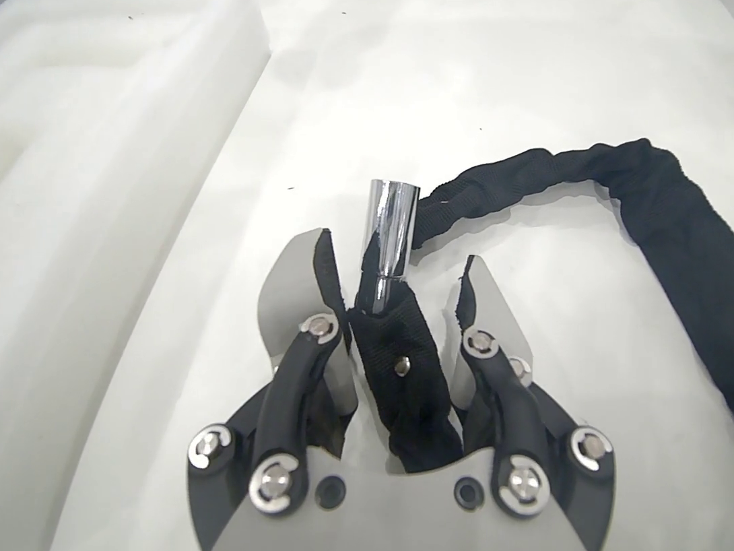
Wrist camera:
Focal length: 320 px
How broad is the chrome cylinder? I need it in metres.
Roughly 0.018m.
Give me the direct distance from the white foam tray at (x=122, y=90) to the chrome cylinder at (x=391, y=214). I need it in metres.
Roughly 0.165m.
how long is the chrome cylinder actually, not in the image
I need it in metres.
Roughly 0.048m.
